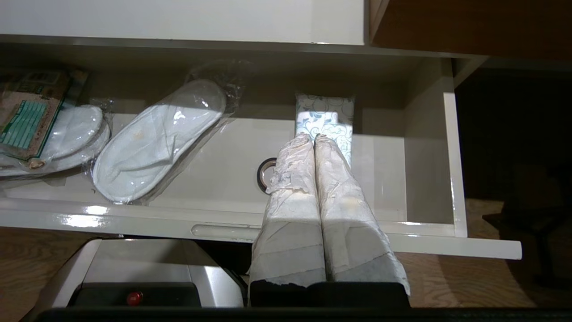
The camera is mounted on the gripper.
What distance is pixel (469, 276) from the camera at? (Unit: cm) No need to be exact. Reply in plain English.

Pixel (469, 276) has a depth from the camera of 86 centimeters.

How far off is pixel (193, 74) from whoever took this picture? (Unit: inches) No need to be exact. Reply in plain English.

Relative to the camera, pixel (193, 74) sits at a depth of 21 inches.

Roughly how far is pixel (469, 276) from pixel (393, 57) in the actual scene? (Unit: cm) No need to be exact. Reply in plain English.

distance from pixel (469, 276) to pixel (393, 57) is roughly 75 centimeters

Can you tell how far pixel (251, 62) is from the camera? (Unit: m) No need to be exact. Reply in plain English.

The distance between the lens and pixel (251, 62) is 0.52 meters.

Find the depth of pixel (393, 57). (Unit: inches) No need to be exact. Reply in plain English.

Measured from the camera, pixel (393, 57) is 18 inches away.

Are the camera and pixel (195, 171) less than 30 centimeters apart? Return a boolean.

False

